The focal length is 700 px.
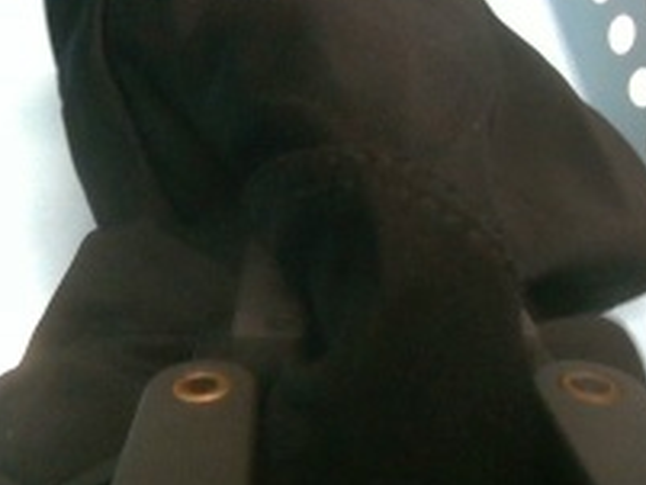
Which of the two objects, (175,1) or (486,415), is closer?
(486,415)

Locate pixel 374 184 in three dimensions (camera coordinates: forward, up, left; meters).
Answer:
(0.090, 0.007, -0.006)

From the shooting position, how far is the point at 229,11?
0.367 feet

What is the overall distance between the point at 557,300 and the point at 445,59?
0.176 ft

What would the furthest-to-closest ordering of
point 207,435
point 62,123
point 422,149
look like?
point 62,123
point 422,149
point 207,435

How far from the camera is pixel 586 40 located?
188mm

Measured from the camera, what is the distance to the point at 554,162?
147 mm

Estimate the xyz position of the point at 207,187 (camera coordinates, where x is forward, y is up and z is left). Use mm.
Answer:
(119, 9, 20)

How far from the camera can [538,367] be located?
0.081 m

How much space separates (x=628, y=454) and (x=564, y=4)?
0.518 ft

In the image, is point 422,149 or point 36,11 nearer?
point 422,149

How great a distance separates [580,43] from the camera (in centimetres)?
19.0

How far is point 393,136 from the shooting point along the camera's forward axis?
99 millimetres

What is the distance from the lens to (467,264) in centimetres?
8.5

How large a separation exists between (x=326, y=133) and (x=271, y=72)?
0.015 metres

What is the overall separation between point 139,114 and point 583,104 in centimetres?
10.0

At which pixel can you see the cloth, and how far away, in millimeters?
(332, 139), 96 millimeters

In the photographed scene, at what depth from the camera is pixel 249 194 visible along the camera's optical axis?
0.338 ft
